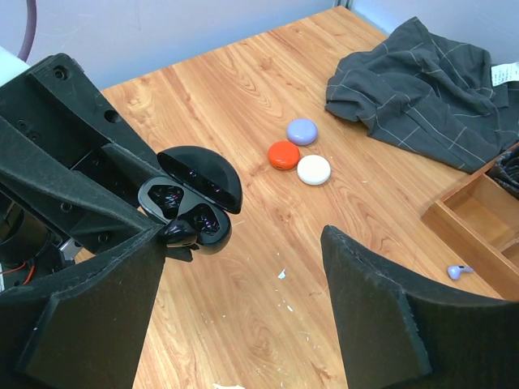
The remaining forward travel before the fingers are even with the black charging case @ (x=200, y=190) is 15 mm.
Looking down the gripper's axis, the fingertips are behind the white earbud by 94 mm.
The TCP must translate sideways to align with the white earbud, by 250 mm to the right.
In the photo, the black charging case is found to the left of the gripper.
